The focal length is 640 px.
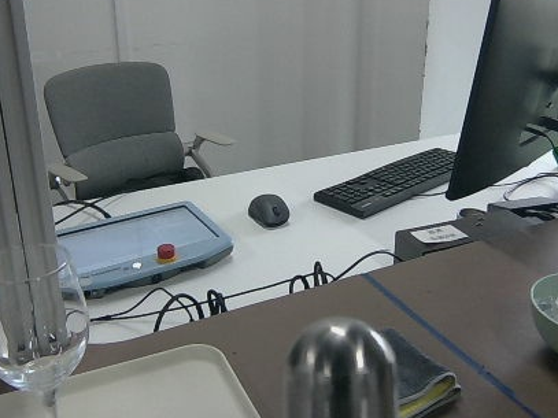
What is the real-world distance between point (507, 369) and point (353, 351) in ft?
1.97

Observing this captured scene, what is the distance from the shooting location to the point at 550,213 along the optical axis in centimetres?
117.2

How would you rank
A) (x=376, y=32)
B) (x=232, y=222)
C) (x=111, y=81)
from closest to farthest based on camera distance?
1. (x=232, y=222)
2. (x=111, y=81)
3. (x=376, y=32)

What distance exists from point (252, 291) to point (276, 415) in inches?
13.54

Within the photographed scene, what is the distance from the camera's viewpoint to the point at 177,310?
930mm

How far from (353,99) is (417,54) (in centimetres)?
42.8

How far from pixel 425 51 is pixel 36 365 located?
2167 millimetres

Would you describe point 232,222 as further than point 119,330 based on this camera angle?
Yes

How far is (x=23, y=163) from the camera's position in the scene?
22.48 inches

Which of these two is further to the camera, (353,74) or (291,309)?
(353,74)

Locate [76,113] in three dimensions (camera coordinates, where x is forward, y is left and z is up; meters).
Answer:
(2.076, 0.657, 0.312)

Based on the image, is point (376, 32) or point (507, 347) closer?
point (507, 347)

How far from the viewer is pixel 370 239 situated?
3.812 feet

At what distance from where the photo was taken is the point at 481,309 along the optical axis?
29.91 inches

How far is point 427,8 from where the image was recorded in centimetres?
232.1

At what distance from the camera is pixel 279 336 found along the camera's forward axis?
0.71 metres

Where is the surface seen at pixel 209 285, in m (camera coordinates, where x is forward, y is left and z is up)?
(1.024, 0.111, -0.122)

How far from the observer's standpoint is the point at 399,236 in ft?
3.38

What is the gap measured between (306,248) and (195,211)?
23.3cm

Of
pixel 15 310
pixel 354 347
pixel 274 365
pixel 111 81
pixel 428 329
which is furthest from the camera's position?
pixel 111 81

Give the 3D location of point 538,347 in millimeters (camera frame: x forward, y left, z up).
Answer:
(686, -279, -149)

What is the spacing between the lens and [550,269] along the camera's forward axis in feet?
2.77

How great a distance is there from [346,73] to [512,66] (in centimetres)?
186.0
